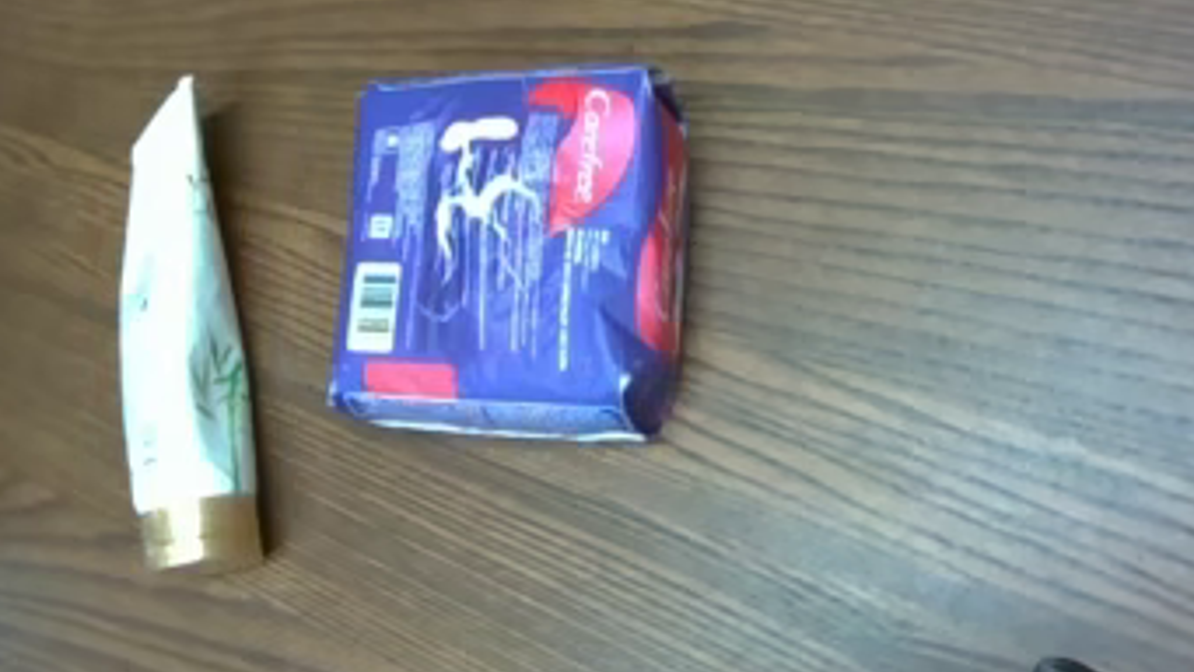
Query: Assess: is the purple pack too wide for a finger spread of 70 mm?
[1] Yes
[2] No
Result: [1]
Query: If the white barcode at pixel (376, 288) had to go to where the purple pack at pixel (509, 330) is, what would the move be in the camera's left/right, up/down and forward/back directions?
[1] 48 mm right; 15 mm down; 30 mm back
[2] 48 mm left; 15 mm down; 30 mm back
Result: [1]
